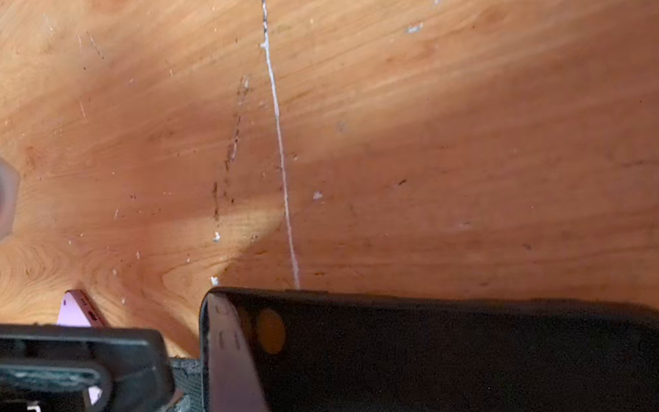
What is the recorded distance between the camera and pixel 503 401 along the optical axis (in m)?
0.12

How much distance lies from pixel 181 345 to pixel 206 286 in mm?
33

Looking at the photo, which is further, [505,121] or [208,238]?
[208,238]

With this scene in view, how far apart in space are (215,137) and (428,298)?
112mm

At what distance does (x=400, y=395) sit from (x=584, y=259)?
5.7 cm

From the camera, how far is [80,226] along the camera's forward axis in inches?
10.45

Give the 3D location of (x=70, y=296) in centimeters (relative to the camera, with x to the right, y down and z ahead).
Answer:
(-16.4, 5.3, 25.4)

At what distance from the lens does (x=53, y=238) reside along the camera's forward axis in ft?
0.95

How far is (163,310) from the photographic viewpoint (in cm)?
20.9

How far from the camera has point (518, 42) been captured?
131 mm

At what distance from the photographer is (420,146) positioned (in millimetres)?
143

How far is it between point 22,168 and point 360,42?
31.7cm

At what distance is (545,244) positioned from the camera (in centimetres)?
12.3

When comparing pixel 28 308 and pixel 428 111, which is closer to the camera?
pixel 428 111

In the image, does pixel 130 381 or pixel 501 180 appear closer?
pixel 130 381

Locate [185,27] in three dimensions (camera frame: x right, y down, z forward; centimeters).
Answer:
(-7.0, -8.0, 21.3)

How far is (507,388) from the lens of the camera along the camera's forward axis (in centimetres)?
12.0

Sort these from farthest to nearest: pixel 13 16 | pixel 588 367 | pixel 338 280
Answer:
1. pixel 13 16
2. pixel 338 280
3. pixel 588 367

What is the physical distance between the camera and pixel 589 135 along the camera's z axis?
12.1 centimetres

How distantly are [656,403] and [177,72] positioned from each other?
0.20 meters

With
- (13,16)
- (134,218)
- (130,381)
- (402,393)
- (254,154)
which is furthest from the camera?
(13,16)

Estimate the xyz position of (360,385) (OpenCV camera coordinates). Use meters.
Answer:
(0.009, 0.053, 0.142)

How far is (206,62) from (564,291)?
16.0 cm
